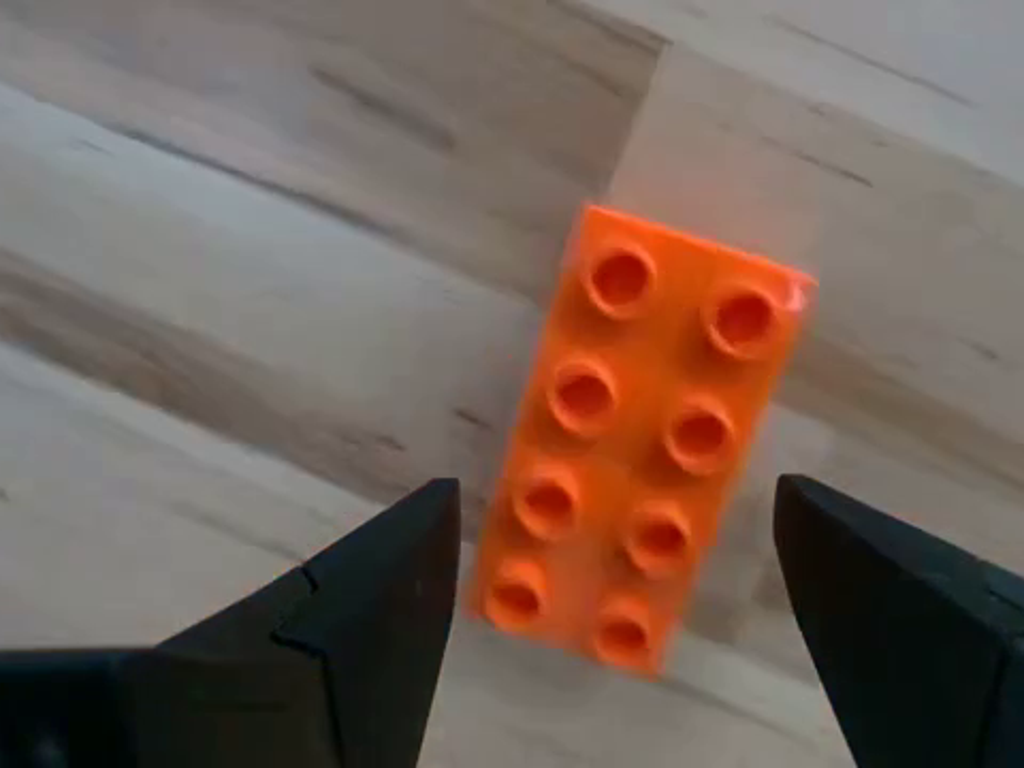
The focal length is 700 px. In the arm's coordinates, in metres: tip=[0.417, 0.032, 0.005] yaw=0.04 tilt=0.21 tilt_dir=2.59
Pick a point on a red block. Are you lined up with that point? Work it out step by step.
Red block: pixel (643, 436)
Spot straight below the gripper: (625, 503)
Error right in the image ≈ 0.003 m
Error up in the image ≈ 0.014 m
Image right, in the arm's axes = (cos(yaw), sin(yaw)) = (cos(0.04), sin(0.04)) = (0.999, 0.040)
Image up, in the arm's axes = (-sin(yaw), cos(yaw)) = (-0.040, 0.999)
Move = error right × image right + error up × image up = 0.003 × (0.999, 0.040) + 0.014 × (-0.040, 0.999) = (0.002, 0.014) m
New position = tip + move = (0.417, 0.032) + (0.002, 0.014) = (0.419, 0.046) m
Length of the move = √(0.002² + 0.014²) = 0.014 m
Lined up (within 0.02 m)? 0.014 < 0.02, so yes
